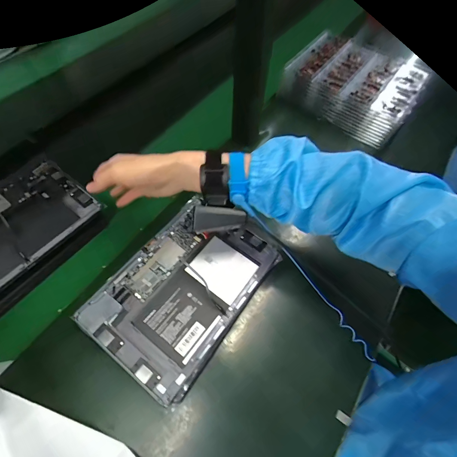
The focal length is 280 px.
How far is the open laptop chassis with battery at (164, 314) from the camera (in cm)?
39.5
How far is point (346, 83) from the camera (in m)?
0.540
